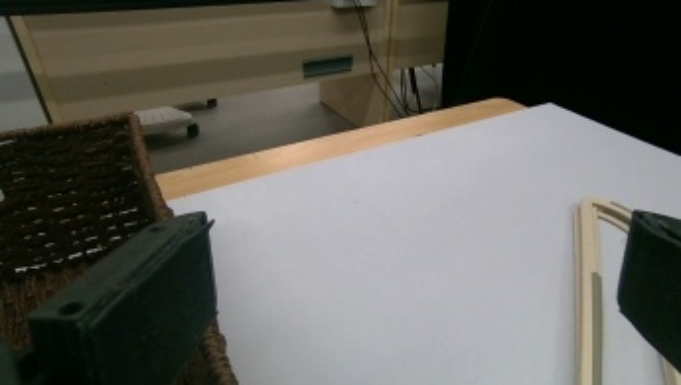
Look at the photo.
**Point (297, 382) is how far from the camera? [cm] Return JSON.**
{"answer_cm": 27.4}

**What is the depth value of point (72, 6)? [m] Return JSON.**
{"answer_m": 0.931}

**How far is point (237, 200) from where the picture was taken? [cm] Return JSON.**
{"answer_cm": 45.2}

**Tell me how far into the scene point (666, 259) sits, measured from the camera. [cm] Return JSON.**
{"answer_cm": 7.6}

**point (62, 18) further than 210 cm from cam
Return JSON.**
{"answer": false}

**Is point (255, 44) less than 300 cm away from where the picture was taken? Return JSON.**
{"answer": true}

